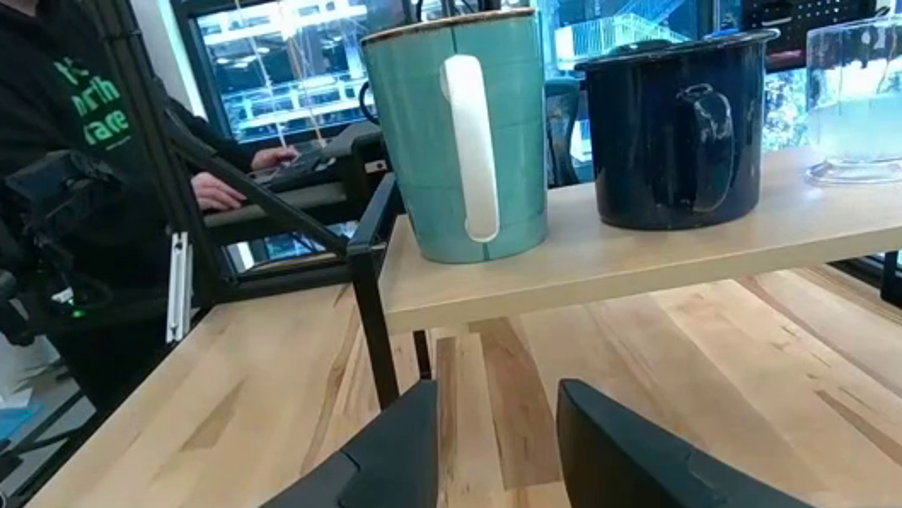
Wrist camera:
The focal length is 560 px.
Describe the move, relative to the hand, that would put the fingertips at the teal mug at (454, 69). Give it in centimeters. Digits only. Count right and up and forward as positive. (-1.0, 6.9, 16.5)
Describe the move, relative to the hand, that would put the fingertips at the black mug at (674, 92). Give it in centimeters. Digits only. Positive means right and up and forward. (9.3, 6.0, 18.2)
